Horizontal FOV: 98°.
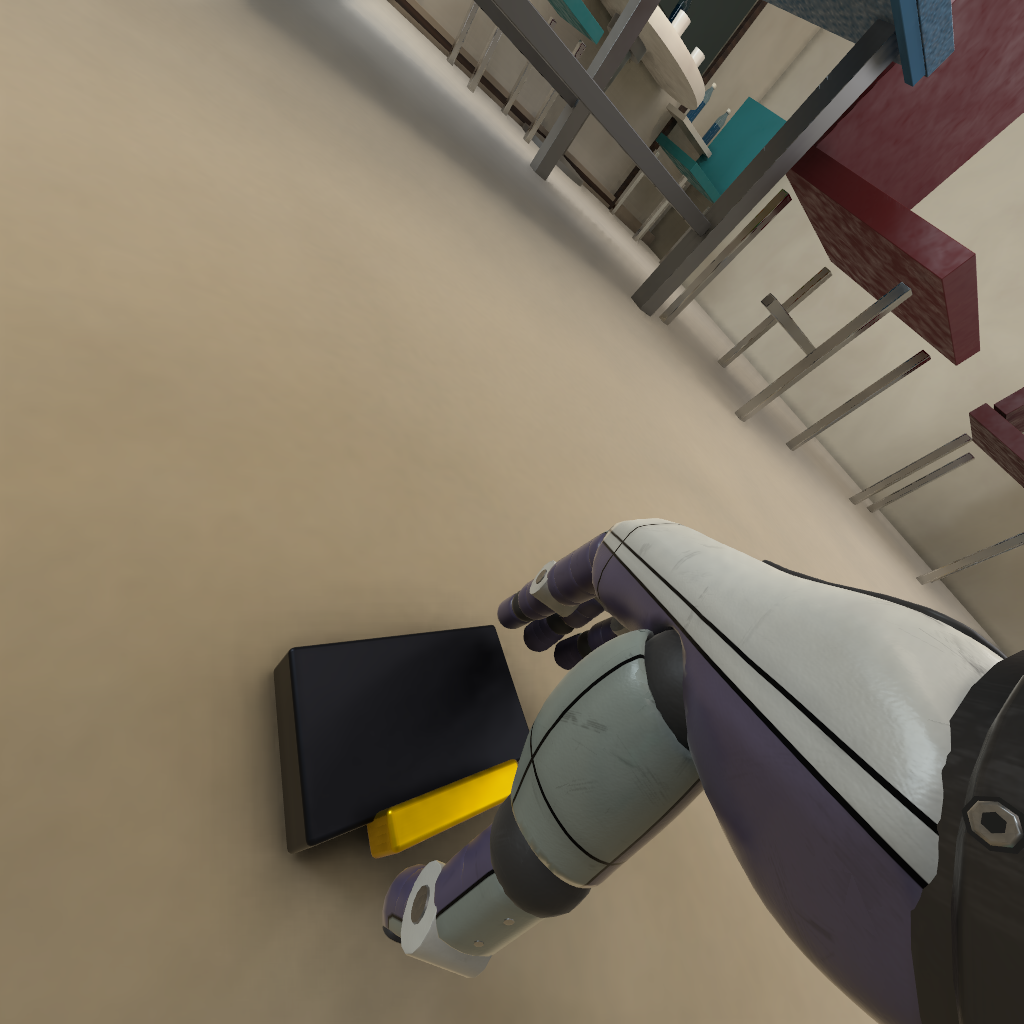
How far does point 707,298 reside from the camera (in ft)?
10.60

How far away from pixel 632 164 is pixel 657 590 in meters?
4.04

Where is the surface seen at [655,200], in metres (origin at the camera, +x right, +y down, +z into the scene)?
(1.123, -2.437, 3.427)

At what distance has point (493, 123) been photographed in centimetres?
179.4

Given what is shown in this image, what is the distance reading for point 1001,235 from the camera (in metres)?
2.15

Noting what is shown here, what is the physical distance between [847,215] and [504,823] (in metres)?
1.50

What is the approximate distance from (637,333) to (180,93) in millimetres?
881

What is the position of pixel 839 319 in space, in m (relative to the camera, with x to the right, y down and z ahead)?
(1.955, -1.149, 2.616)

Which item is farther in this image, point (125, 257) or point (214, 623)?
point (125, 257)

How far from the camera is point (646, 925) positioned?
19.8 centimetres

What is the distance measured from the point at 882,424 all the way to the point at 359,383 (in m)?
3.06

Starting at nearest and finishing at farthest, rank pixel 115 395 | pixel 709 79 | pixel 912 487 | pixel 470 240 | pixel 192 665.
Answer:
1. pixel 192 665
2. pixel 115 395
3. pixel 470 240
4. pixel 912 487
5. pixel 709 79

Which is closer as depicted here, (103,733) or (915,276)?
(103,733)

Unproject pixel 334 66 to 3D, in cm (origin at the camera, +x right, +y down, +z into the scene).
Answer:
(-30.3, -76.1, 74.9)

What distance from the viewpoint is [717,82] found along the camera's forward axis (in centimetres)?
289.0

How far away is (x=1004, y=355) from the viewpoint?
2110mm

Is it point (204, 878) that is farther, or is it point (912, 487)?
point (912, 487)

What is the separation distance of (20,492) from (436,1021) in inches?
8.69

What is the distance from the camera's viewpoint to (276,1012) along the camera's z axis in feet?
0.39

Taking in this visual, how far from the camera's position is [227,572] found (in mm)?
176

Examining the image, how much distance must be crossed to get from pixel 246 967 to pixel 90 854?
5.2cm

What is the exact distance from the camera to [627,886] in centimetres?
20.3

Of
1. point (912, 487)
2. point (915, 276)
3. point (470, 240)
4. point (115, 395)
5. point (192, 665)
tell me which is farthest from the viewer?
point (912, 487)
